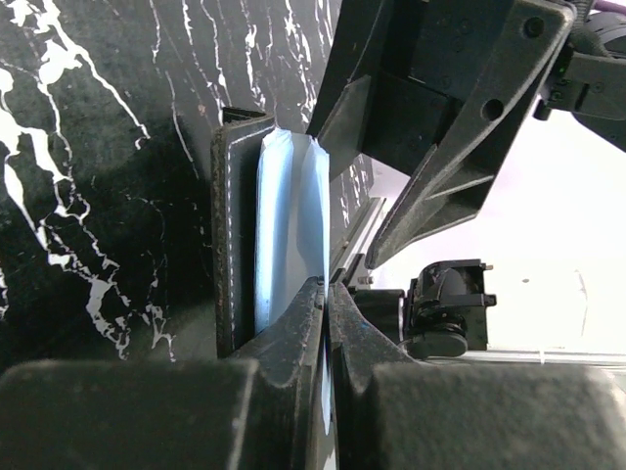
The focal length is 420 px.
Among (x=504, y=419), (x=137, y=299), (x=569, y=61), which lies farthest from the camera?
(x=569, y=61)

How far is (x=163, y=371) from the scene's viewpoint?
3.4 cm

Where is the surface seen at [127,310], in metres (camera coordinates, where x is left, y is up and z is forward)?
(0.076, -0.031, 0.176)

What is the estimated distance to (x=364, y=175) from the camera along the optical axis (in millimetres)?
593

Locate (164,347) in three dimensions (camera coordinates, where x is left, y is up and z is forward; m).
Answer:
(0.068, -0.051, 0.196)

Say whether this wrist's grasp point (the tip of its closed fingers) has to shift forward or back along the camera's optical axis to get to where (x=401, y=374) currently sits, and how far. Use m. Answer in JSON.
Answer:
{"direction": "back", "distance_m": 0.116}

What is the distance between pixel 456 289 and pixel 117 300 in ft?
1.05

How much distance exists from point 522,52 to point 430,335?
0.928 feet

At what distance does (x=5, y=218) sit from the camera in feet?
0.43

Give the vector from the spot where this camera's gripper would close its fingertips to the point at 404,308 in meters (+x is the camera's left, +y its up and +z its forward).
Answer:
(-0.089, -0.056, 0.275)

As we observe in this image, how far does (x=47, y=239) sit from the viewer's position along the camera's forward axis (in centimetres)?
14.5

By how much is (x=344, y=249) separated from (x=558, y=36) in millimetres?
380

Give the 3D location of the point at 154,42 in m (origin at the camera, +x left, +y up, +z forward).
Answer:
(0.074, 0.089, 0.200)

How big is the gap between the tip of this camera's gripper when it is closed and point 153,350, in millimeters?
90

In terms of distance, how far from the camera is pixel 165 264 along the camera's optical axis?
0.20 m

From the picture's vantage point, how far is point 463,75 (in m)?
0.19

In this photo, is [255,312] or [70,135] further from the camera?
[70,135]

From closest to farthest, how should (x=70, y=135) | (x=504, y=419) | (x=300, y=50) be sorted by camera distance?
(x=504, y=419) < (x=70, y=135) < (x=300, y=50)

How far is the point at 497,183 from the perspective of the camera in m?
0.63

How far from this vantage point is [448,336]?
0.38 meters

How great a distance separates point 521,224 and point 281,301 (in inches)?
24.12

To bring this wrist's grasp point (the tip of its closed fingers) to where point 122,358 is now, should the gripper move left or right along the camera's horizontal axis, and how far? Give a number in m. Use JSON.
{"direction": "left", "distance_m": 0.081}

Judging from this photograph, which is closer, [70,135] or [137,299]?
[70,135]

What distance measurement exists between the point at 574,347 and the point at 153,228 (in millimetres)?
388

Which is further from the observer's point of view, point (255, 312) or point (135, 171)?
point (135, 171)

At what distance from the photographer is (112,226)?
0.17 m

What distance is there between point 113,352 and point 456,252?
0.61 metres
